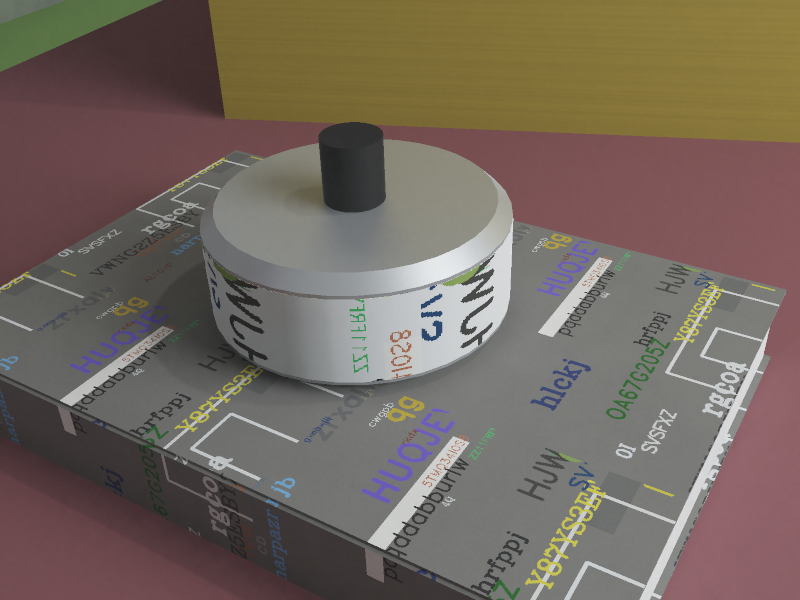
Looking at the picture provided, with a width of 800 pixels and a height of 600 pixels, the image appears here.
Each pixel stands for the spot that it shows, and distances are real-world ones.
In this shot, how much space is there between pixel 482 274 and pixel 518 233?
7.4cm

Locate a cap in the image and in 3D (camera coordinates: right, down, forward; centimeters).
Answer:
[352, 166], at (-1.2, -3.4, 23.7)

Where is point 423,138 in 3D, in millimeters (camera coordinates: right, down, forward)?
(11, -75, 430)

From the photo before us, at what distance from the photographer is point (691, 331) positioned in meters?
0.256

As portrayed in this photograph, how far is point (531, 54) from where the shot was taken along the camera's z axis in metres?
0.413

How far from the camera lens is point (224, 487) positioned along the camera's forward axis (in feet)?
0.705

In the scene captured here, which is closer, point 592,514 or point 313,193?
point 592,514

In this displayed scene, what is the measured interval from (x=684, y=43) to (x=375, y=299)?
0.246 metres

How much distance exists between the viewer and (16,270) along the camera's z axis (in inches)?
13.50

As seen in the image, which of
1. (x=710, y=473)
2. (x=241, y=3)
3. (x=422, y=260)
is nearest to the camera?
(x=422, y=260)

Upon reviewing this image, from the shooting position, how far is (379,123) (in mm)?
444

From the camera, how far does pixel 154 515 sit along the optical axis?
23.9 cm

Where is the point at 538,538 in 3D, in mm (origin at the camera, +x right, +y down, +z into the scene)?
(29, 50, 196)

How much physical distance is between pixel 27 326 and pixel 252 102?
212 mm

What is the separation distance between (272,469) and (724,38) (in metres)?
0.287

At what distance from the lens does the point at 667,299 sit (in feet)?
0.883

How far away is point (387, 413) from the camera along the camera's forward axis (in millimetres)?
231

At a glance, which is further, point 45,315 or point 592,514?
point 45,315
